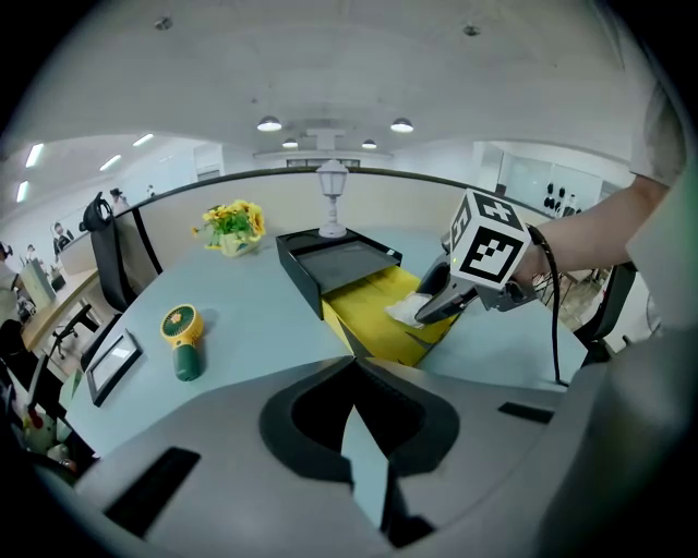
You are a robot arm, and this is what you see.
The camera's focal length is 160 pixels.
Prompt: Quick one: depth of the surface at (486, 336)? Reply in plain English.
Response: Along the camera's viewing axis, the surface at (486, 336) is 0.259 m out.

Prompt: How far back from the lens is the surface at (305, 359)? Reply in plain English.
Response: The surface at (305, 359) is at a depth of 0.225 m.

Prompt: Is the surface at (357, 129) nearer the camera than the surface at (483, 226) is? Return a boolean.
Response: false

Prompt: Out of the surface at (331, 130) and the surface at (229, 316), which one is the farther away? Reply in plain English.
Response: Of the surface at (331, 130) and the surface at (229, 316), the one farther from the camera is the surface at (331, 130).

Prompt: What's the length of the vector from the surface at (305, 359) to the surface at (316, 278)? Reply in plain English.
Response: The real-world distance between the surface at (305, 359) and the surface at (316, 278) is approximately 0.138 m.

